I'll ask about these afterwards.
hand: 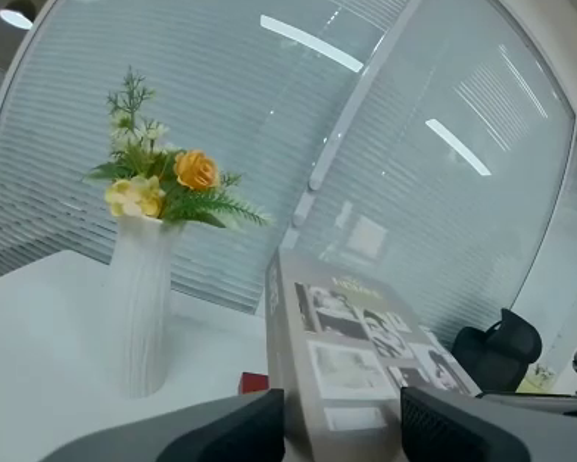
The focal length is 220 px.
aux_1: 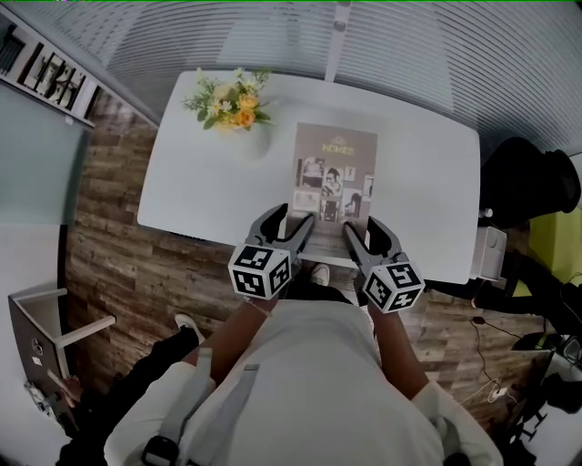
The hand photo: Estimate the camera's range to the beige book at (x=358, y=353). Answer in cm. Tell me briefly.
10.0cm from the camera.
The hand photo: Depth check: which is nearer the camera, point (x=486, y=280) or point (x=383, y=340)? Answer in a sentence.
I'd say point (x=383, y=340).
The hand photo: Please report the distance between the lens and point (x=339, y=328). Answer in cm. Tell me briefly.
Roughly 11.3cm.
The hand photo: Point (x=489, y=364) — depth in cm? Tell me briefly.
Roughly 53.5cm from the viewpoint.
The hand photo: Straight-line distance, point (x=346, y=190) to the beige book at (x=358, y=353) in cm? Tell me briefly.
roughly 52.9cm
